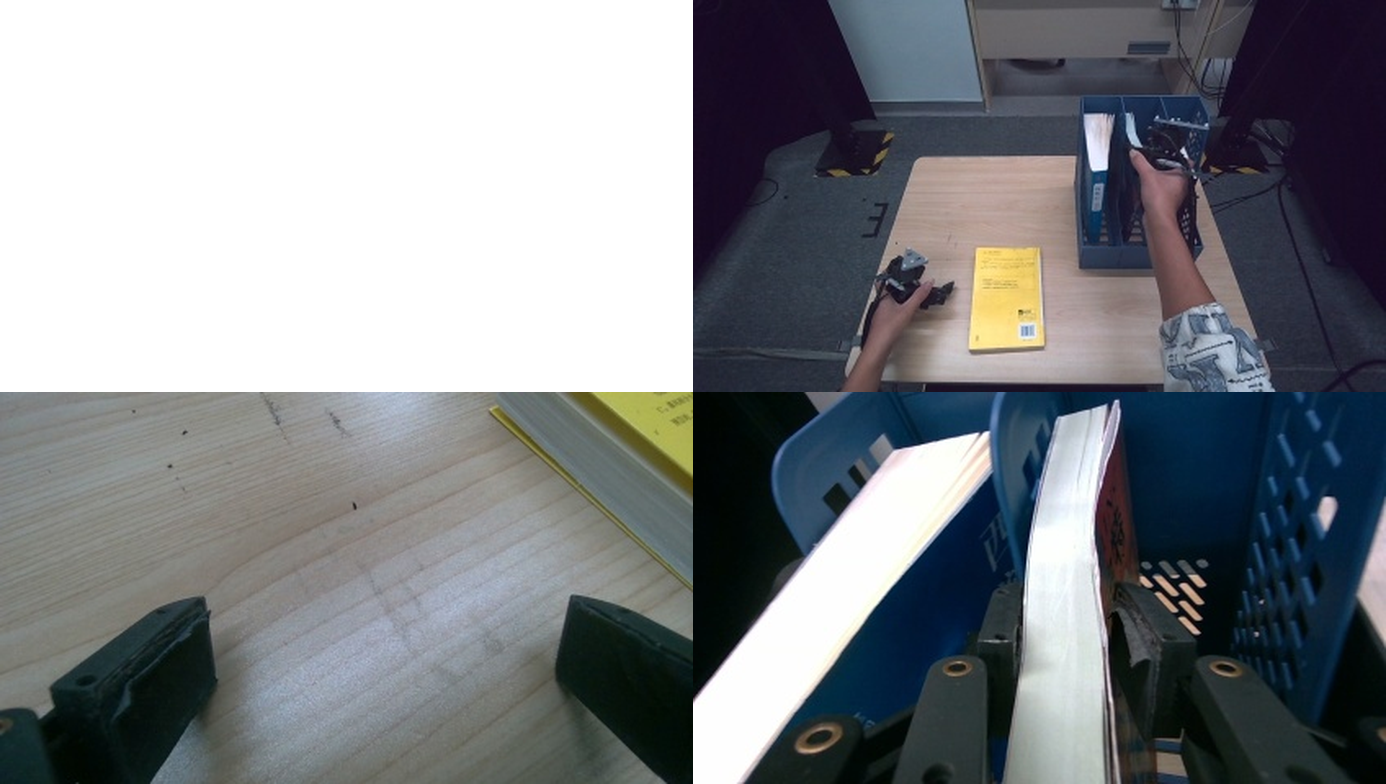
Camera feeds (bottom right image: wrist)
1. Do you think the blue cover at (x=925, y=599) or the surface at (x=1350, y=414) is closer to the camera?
surface at (x=1350, y=414)
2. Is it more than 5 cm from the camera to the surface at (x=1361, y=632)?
yes
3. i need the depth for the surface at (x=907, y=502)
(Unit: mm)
132
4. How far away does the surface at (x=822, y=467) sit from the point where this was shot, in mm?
135
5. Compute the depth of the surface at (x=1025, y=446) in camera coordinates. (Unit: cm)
10.9
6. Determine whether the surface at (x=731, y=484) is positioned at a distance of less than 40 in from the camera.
no
